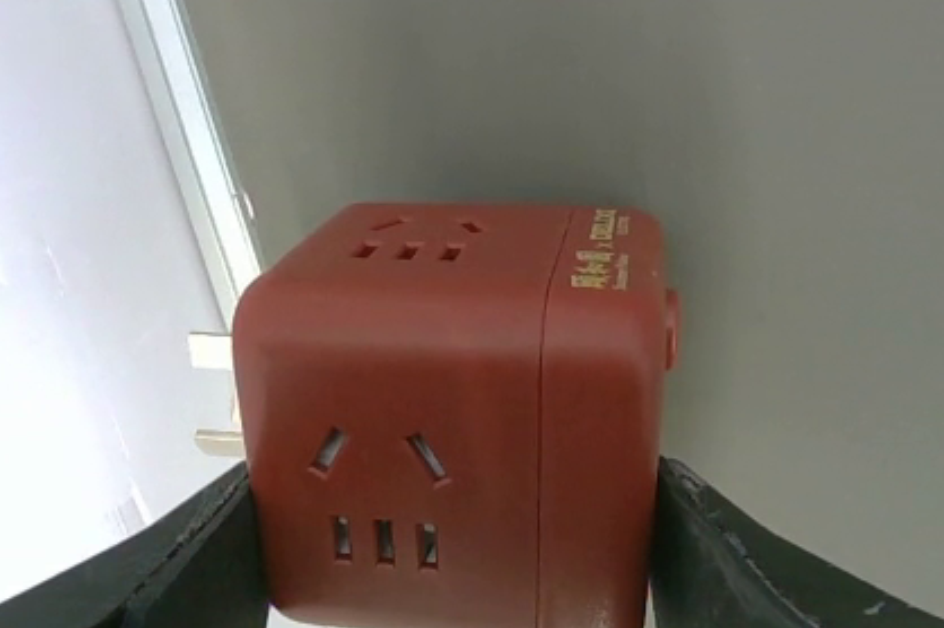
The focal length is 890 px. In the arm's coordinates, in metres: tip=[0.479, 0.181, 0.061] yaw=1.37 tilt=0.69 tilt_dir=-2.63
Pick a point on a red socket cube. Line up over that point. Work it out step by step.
Red socket cube: pixel (421, 410)
Spot straight below the gripper: (459, 478)
Error right in the picture ≈ 0.009 m, after correcting for the viewing angle (in raw pixels, the point is left of the landing spot)
Error up in the picture ≈ 0.024 m
Picture right, in the arm's axes = (cos(yaw), sin(yaw)) = (cos(1.37), sin(1.37)) = (0.199, 0.980)
Picture up, in the arm's axes = (-sin(yaw), cos(yaw)) = (-0.980, 0.199)
Move = error right × picture right + error up × picture up = 0.009 × (0.199, 0.980) + 0.024 × (-0.980, 0.199) = (-0.022, 0.014) m
Goal = tip + move = (0.479, 0.181) + (-0.022, 0.014) = (0.457, 0.195) m
Distance to move = √((-0.022)² + 0.014²) = 0.026 m
Already lined up (within 0.02 m)? 0.026 ≥ 0.02, so no
